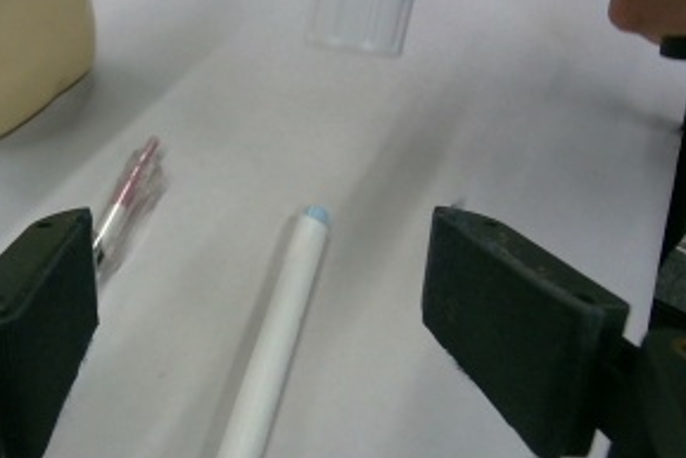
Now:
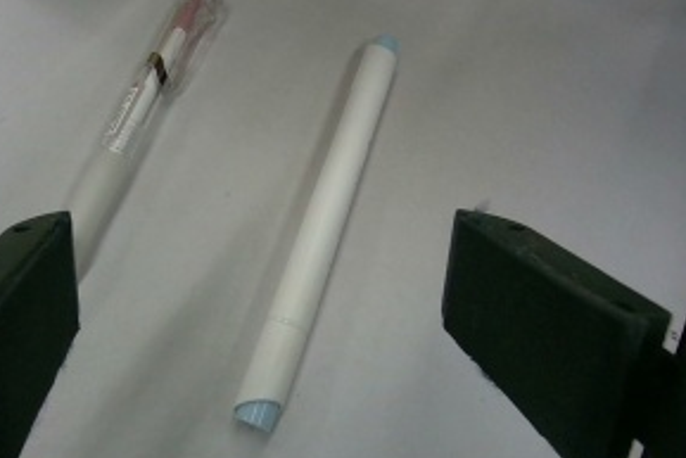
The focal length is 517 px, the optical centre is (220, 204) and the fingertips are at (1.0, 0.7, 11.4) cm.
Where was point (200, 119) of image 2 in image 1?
[136, 296]
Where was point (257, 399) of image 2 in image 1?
out of view
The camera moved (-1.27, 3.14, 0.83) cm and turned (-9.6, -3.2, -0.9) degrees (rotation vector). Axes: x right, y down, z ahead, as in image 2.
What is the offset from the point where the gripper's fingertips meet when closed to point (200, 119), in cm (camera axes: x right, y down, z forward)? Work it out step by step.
Same point in image 1: (136, 296)
Lens distortion: small
With the camera's turn undone = (136, 296) rotated by (9.6, 3.2, 0.9) degrees = (166, 207)
Shift in y = 207 - 119 = 88 px
Pixels from centre = 207 - 204 = 3 px
Depth = (focal length * move down - pixels from centre * move ahead) / shift = (517 * 3.14 - 3 * 0.83) / 88 = (1623.38 - 2.49) / 88 = 1620.89 / 88 = 18.4 cm
Right of the camera = (x - centre x) * depth / focal length = (200 - 220) * 18.4 / 517 = -0.7 cm
Down from the camera = (y - centre y) * depth / focal length = (119 - 204) * 18.4 / 517 = -3.0 cm
Offset = (right, down, depth) - fingertips = (-0.7, -3.0, 18.4) - (1.0, 0.7, 11.4) = (-1.7, -3.7, 7.0) cm
Between the fingers? no
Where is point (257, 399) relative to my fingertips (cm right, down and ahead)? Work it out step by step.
Same point in image 1: out of view, so can't triangulate
Estimated depth ~ 13.7 cm
Right of the camera = (x - centre x) * depth / focal length = (257 - 220) * 13.7 / 517 = 1.0 cm
Down from the camera = (y - centre y) * depth / focal length = (399 - 204) * 13.7 / 517 = 5.2 cm
Offset = (right, down, depth) - fingertips = (1.0, 5.2, 13.7) - (1.0, 0.7, 11.4) = (0.0, 4.5, 2.3) cm
Between the fingers? no
